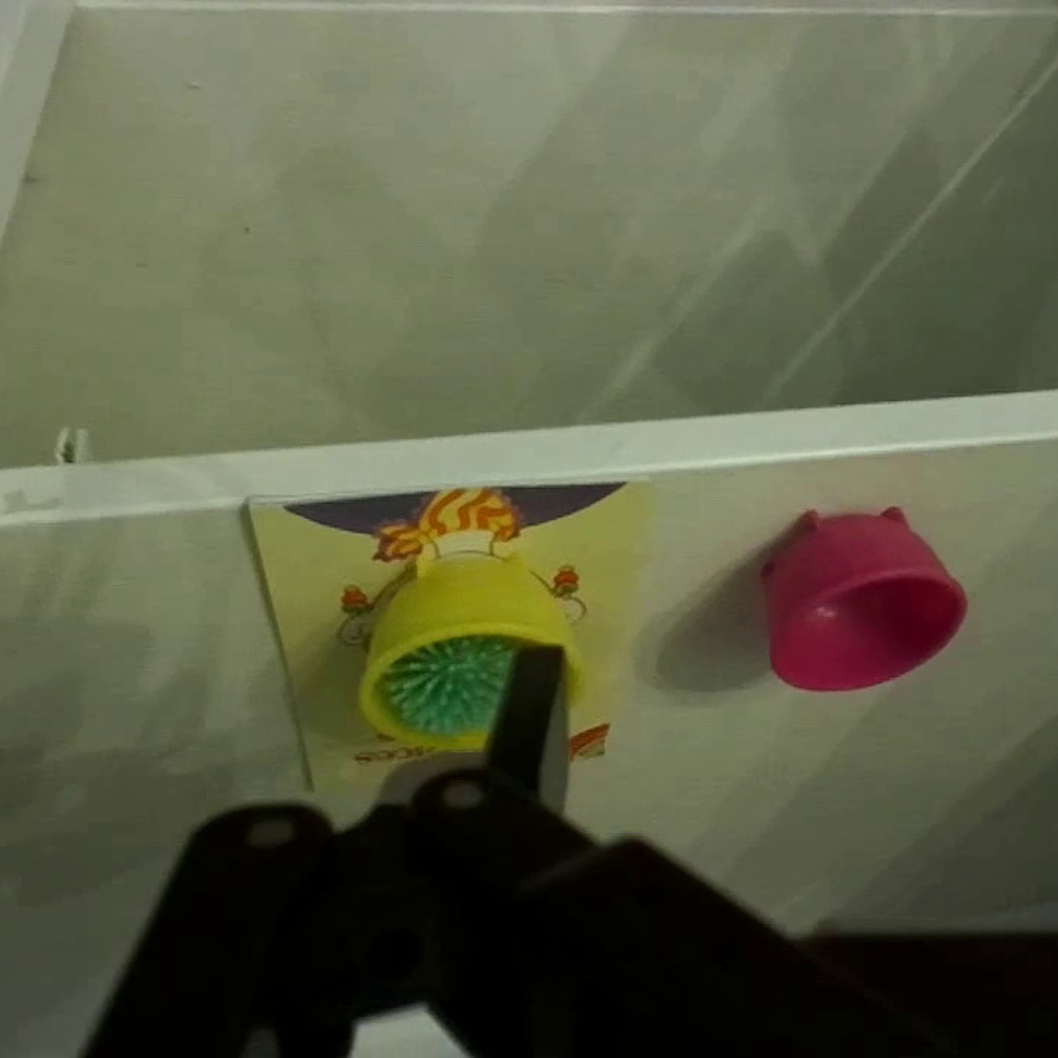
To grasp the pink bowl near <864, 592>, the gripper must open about 5.7 cm.
